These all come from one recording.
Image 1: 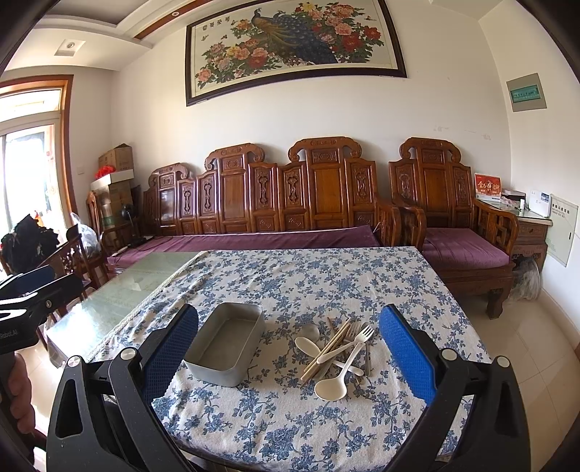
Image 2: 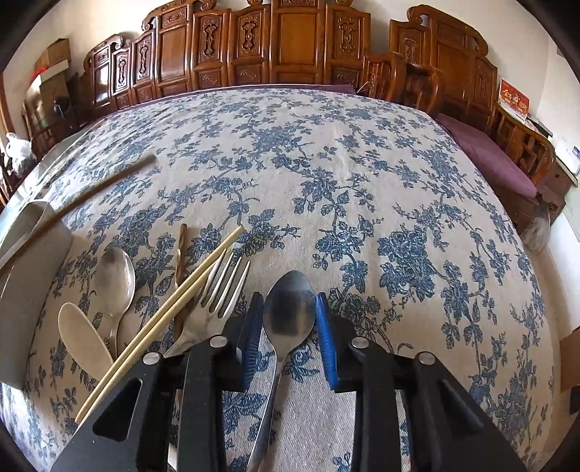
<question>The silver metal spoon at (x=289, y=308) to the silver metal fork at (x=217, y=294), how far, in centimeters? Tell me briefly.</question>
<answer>About 4.7 cm, straight-line.</answer>
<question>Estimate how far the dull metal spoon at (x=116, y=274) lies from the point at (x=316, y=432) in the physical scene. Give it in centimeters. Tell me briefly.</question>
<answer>Estimated: 16.5 cm.</answer>
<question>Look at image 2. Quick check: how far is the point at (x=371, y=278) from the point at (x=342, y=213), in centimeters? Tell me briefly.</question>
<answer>Roughly 6.2 cm in a straight line.</answer>
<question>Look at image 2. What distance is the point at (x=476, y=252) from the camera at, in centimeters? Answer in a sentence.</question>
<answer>It's roughly 15.4 cm from the lens.</answer>
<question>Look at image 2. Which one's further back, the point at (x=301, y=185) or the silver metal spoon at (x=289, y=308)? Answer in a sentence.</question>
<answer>I'd go with the point at (x=301, y=185).</answer>
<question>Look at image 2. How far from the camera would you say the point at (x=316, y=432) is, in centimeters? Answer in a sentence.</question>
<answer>I'd estimate 8.5 cm.</answer>
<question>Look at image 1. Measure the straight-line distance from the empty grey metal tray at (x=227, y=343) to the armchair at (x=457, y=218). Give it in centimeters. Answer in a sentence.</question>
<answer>It comes to 165.5 cm.</answer>
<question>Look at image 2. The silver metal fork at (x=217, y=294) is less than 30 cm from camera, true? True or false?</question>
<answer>True</answer>
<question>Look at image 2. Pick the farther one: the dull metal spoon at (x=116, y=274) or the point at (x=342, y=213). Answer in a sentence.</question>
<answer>My answer is the point at (x=342, y=213).</answer>
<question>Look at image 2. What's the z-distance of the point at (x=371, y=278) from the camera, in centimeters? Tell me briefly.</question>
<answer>Close to 14.1 cm.</answer>
